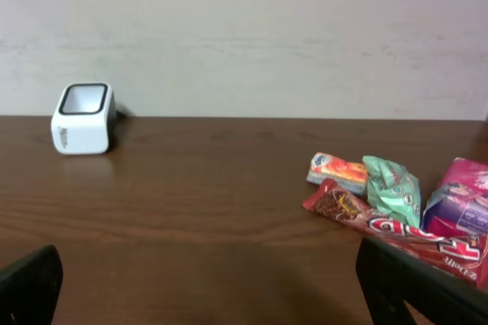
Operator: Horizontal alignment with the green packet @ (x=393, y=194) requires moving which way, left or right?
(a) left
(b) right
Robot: b
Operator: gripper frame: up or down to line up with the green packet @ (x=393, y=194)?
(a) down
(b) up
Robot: a
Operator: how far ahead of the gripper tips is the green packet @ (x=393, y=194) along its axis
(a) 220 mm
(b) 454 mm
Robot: a
